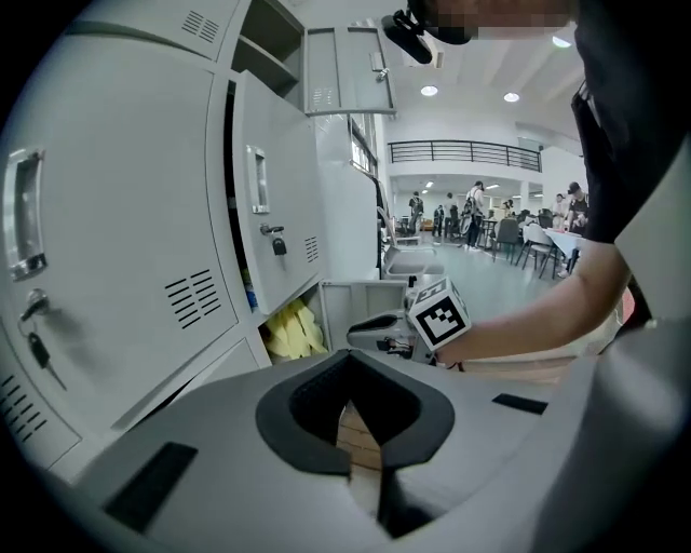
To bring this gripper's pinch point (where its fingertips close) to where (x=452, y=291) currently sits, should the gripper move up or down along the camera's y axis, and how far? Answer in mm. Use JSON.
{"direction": "up", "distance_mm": 31}

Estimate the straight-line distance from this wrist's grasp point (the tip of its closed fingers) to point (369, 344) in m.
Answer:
0.151

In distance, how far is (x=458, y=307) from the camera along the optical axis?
185 millimetres

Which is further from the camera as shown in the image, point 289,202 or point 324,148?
point 324,148

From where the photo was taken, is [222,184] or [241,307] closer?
[222,184]

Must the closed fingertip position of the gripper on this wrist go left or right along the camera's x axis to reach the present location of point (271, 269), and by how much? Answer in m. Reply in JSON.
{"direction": "left", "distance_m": 0.137}

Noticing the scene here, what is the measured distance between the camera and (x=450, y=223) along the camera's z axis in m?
3.994

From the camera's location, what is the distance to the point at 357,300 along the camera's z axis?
483mm

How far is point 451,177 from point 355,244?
6.009 meters

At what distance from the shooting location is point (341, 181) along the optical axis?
0.463 meters

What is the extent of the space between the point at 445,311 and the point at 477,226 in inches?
173.57

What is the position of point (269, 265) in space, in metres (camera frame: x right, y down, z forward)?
(-0.130, -0.015, 0.259)

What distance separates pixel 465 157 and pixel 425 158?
145.1 cm

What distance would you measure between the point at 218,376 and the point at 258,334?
0.106 meters

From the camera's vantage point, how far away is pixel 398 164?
4804 millimetres

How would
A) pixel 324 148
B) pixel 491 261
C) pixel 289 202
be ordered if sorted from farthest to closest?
pixel 491 261
pixel 324 148
pixel 289 202

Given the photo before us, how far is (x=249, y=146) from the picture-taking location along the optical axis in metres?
0.186

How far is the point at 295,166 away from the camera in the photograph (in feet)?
1.030

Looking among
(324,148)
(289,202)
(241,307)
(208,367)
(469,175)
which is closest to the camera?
(208,367)

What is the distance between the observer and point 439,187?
4698mm

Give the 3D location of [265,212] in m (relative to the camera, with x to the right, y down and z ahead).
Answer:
(-0.133, -0.101, 0.240)

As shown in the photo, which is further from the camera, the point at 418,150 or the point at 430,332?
the point at 418,150

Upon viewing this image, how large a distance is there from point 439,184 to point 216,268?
20.772ft

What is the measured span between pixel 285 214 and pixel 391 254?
3.528 feet

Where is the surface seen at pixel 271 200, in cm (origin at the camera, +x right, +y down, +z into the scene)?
(-13.0, -12.9, 25.4)

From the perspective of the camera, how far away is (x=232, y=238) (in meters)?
0.230

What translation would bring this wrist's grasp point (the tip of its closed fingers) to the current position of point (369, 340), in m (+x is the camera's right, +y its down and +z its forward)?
(0.029, 0.053, 0.137)
